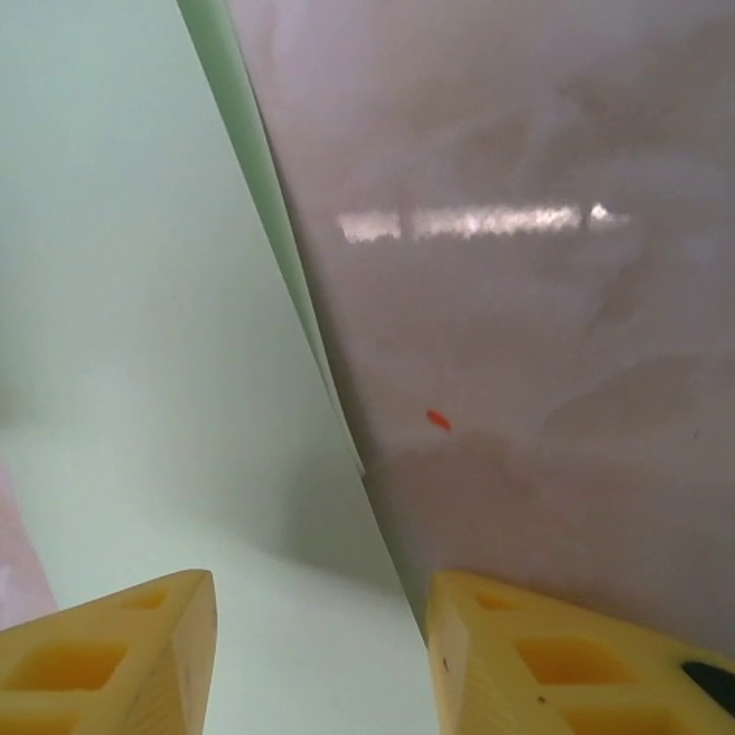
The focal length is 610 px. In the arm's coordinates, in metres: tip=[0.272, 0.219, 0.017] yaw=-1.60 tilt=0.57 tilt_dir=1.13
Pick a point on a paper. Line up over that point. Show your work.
Paper: at (44, 121)
Where the gripper would land: (355, 566)
Offset right in the picture ~ -0.065 m
Offset up in the picture ~ 0.075 m
Picture right, in the arm's axes = (cos(yaw), sin(yaw)) = (cos(-1.60), sin(-1.60)) = (-0.029, -1.000)
Picture up, in the arm's axes = (-sin(yaw), cos(yaw)) = (1.000, -0.029)
Move = offset right * picture right + offset up * picture up = -0.065 * (-0.029, -1.000) + 0.075 * (1.000, -0.029) = (0.077, 0.063) m
New position = tip + move = (0.272, 0.219) + (0.077, 0.063) = (0.349, 0.282) m
Length of the move = sqrt(0.077**2 + 0.063**2) = 0.099 m
Lined up before moving (within 0.02 m)? 0.099 >= 0.02, so no
